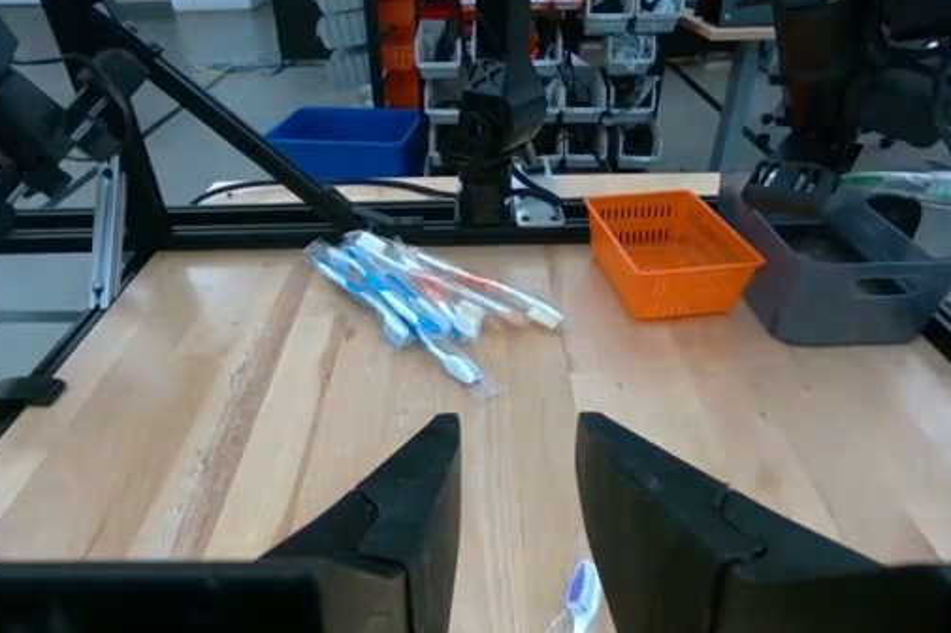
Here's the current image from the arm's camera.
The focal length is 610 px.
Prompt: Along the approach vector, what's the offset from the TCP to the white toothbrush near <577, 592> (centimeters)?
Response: 16.2

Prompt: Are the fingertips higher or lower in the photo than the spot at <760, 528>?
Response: higher

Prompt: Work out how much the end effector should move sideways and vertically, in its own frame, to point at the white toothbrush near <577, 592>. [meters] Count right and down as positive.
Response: 0.054, 0.192

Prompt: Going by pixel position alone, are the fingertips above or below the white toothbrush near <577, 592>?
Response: above

